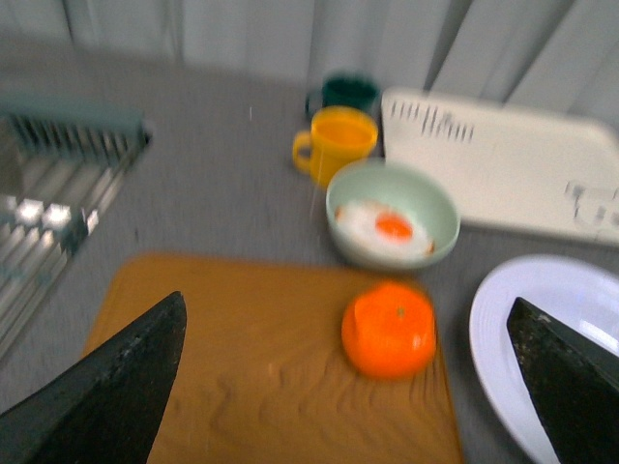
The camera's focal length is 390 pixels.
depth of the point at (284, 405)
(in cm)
Maybe 28.7 cm.
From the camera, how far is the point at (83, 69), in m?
Roughly 0.599 m.
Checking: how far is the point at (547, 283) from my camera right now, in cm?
Around 37.9 cm.
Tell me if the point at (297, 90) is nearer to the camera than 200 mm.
No
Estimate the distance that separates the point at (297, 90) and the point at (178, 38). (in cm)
They're about 20.2 cm apart.
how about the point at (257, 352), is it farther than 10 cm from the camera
Yes
